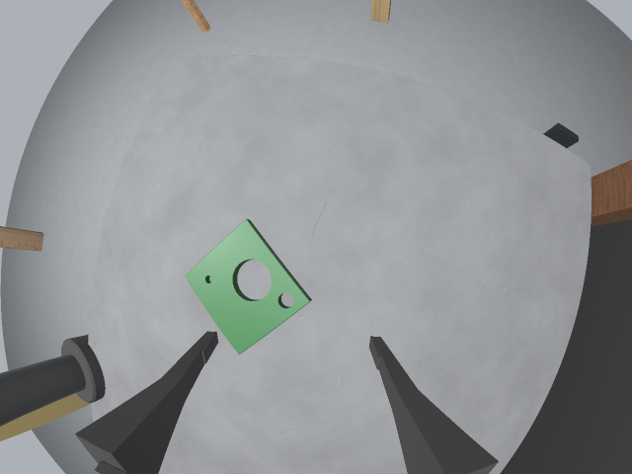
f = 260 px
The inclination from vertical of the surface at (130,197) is 90 deg.
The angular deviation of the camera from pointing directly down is 9 deg.
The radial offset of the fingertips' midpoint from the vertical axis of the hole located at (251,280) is 51 mm.
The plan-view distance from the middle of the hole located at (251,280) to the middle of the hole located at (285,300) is 30 mm.
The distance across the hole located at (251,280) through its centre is 32 mm.
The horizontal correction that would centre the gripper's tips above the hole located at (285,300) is 23 mm.
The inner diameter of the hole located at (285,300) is 12 mm.
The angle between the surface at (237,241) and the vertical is 90 deg.
